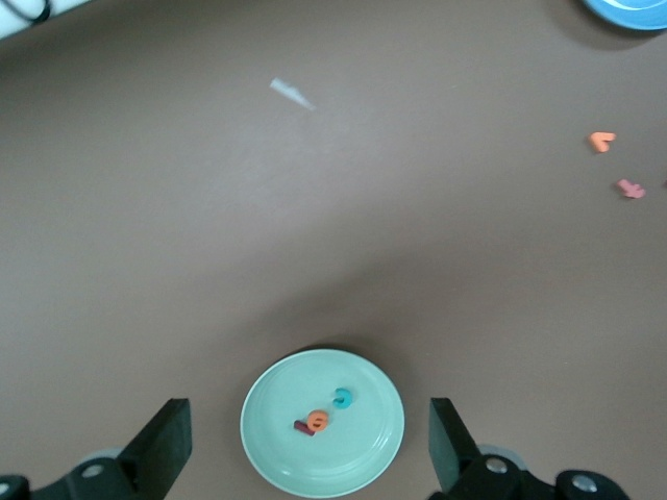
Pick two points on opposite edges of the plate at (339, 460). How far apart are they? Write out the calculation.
Physical size ≈ 19.6 cm
Opposite edges: (241, 423), (403, 423)
Apparent size = 403 - 241 = 162 px
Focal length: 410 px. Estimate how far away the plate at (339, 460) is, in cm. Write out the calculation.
Distance = focal length * physical size / apparent size = 410 * 19.6 / 162 = 49.6 cm
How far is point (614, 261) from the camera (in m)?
0.495
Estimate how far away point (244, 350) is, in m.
0.490
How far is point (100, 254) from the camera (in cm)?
46.1
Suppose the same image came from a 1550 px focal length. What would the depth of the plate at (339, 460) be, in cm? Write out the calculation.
Distance = focal length * physical size / apparent size = 1550 * 19.6 / 162 = 187.5 cm
